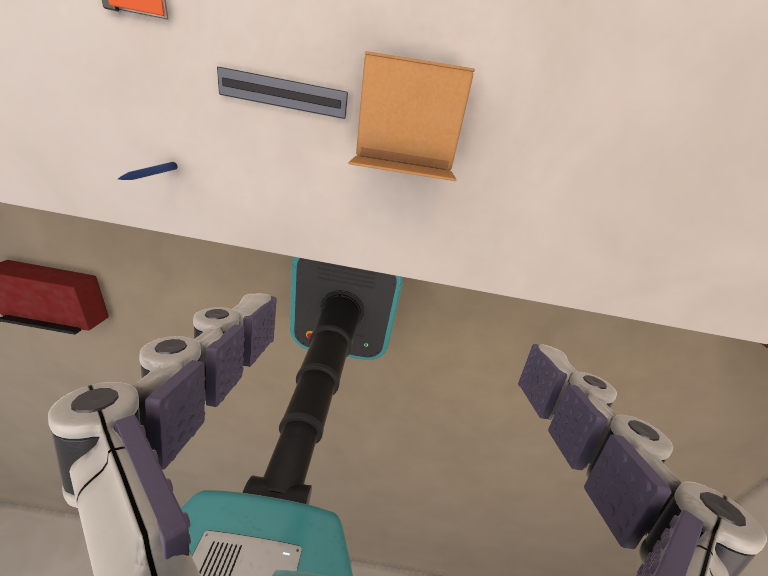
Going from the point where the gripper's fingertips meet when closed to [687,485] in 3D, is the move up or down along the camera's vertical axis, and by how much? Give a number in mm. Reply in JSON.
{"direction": "down", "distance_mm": 24}

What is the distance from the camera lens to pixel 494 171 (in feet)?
2.071

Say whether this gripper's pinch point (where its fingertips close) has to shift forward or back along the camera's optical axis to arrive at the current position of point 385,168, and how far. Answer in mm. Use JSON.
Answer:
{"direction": "forward", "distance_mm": 316}

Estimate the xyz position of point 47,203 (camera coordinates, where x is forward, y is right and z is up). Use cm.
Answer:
(73.5, -77.3, 19.4)

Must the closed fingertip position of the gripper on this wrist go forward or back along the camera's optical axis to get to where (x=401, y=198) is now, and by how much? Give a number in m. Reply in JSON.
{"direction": "forward", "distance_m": 0.523}

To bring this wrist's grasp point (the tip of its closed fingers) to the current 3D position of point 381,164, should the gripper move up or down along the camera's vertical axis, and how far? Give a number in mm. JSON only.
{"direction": "up", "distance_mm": 210}

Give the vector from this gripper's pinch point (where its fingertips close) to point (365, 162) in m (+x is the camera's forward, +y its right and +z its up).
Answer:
(0.329, -0.035, 0.211)

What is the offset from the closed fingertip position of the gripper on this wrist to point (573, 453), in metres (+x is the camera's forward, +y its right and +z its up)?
(-0.040, 0.056, -0.031)

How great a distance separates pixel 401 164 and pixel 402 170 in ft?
0.168

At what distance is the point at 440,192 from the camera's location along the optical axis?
0.659 metres

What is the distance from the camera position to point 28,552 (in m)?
2.827

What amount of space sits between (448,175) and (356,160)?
140mm

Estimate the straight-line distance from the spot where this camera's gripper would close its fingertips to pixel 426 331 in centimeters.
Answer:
162.4

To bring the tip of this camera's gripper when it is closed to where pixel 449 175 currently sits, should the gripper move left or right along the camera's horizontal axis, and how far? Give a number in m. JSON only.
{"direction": "right", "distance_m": 0.090}

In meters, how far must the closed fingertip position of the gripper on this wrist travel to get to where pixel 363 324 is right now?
1.318

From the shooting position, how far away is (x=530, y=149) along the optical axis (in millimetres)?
608

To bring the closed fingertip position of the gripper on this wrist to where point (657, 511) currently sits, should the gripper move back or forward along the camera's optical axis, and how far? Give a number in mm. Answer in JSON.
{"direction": "back", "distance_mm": 68}

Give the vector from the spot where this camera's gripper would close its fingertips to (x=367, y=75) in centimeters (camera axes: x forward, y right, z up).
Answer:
(32.1, -3.2, 33.6)

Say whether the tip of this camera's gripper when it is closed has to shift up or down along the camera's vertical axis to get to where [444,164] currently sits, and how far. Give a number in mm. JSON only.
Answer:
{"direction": "up", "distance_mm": 225}
